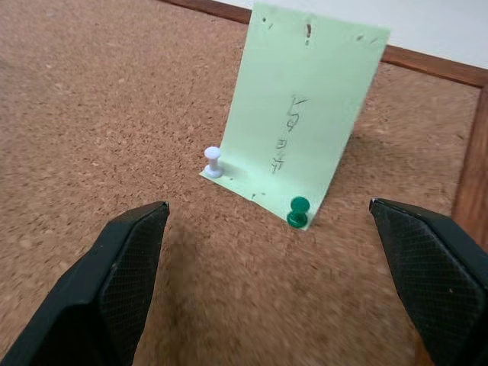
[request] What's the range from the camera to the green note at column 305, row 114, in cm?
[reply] 11.6cm.
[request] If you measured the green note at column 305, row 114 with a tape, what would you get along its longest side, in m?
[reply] 0.073m.
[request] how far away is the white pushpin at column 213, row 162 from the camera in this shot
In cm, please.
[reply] 12.2cm.
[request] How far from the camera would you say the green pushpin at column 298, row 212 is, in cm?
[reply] 10.7cm.
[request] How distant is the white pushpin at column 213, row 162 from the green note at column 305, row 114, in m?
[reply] 0.041m.
